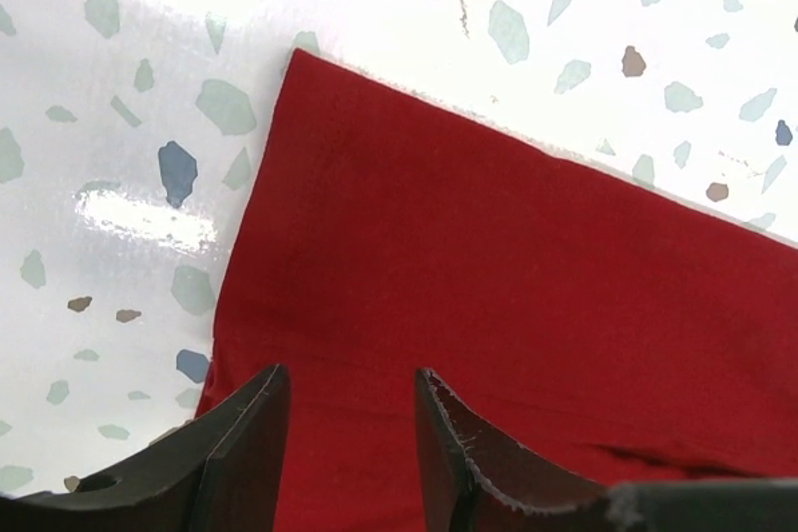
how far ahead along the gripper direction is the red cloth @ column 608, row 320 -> 0.054 meters ahead.
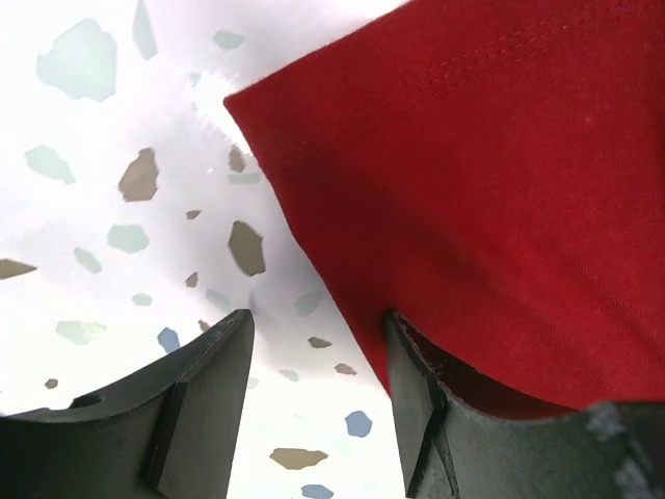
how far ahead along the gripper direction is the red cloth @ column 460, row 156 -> 0.026 meters ahead.
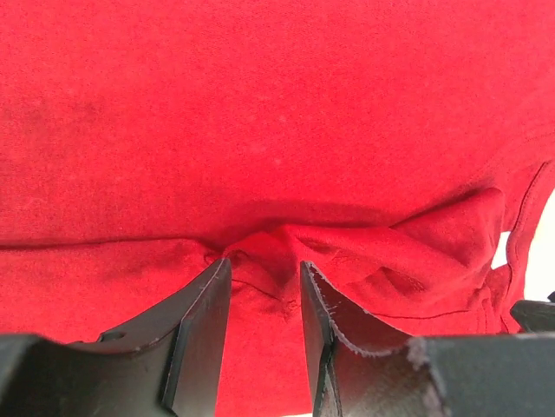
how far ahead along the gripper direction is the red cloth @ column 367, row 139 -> 0.082 meters ahead.
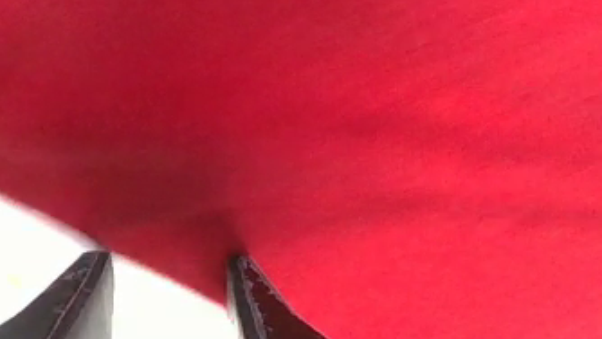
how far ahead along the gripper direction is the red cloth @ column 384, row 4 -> 0.014 meters ahead.
